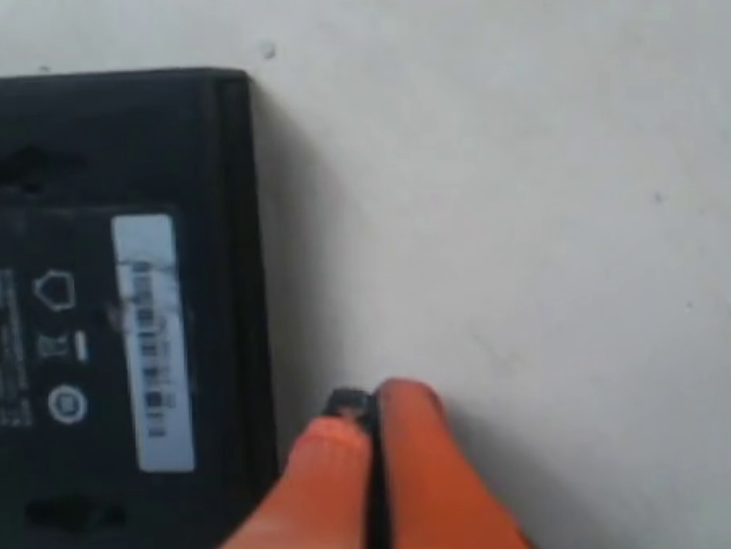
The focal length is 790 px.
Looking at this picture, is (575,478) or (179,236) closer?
(179,236)

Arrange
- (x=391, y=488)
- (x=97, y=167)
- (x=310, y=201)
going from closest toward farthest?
(x=391, y=488) → (x=97, y=167) → (x=310, y=201)

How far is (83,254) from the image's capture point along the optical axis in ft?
0.40

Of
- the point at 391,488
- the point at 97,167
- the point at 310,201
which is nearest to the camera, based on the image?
the point at 391,488

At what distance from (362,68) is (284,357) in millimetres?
55

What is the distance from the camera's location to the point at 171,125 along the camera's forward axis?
4.67 inches

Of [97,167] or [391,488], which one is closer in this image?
[391,488]

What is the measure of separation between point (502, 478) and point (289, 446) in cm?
4.0

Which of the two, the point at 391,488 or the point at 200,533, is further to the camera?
the point at 200,533

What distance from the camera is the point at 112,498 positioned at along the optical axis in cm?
13.1

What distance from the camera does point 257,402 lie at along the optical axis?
13.3 cm

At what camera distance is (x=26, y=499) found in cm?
13.4

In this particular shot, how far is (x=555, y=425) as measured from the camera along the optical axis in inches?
5.68

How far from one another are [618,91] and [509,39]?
2.0 cm

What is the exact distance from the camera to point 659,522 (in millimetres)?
145

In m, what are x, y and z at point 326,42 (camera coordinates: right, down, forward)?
(-0.007, -0.040, 0.136)

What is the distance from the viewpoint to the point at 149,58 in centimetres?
14.1

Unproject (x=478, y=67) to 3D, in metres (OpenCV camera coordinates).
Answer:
(0.019, -0.035, 0.133)

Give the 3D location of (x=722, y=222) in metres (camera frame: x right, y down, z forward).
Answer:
(0.060, -0.009, 0.133)

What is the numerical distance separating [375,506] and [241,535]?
0.03 metres

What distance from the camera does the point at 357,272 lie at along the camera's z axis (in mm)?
144

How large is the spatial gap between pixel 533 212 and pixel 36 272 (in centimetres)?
8.1

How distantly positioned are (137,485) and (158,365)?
20 mm
